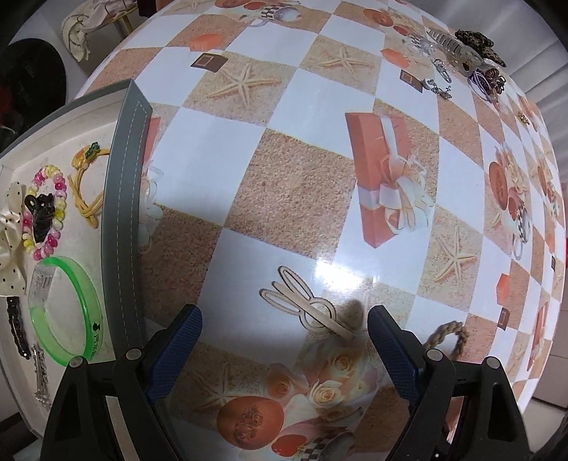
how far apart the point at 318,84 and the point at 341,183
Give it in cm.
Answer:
Approximately 8.1 centimeters
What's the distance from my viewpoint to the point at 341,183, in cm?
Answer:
Approximately 13.0 centimeters
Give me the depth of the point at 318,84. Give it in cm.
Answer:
Approximately 14.1 centimeters
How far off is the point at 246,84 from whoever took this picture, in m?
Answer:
Approximately 0.135 meters
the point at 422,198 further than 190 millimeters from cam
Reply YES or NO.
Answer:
NO
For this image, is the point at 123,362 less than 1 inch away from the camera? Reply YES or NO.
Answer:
NO
